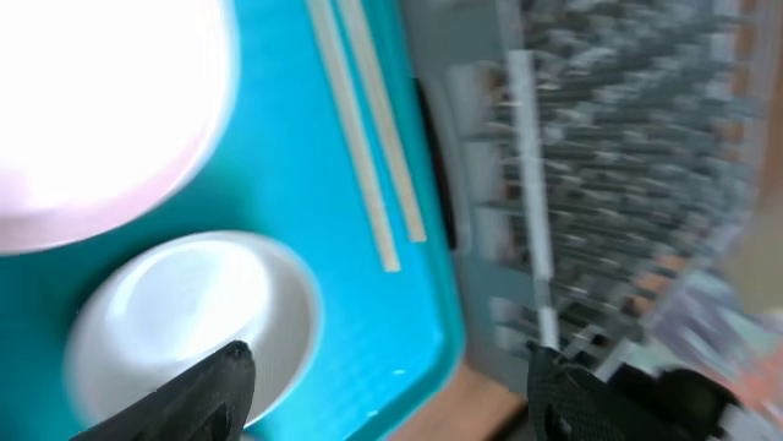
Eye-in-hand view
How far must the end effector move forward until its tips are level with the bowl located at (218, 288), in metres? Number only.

0.134

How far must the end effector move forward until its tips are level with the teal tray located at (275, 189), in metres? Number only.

0.174

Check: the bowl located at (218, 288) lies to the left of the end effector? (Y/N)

Y

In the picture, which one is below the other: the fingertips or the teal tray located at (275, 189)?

the fingertips

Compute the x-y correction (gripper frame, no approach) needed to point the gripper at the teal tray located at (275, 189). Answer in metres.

left: 0.077 and down: 0.024

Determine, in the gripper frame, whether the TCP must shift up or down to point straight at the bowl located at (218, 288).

down

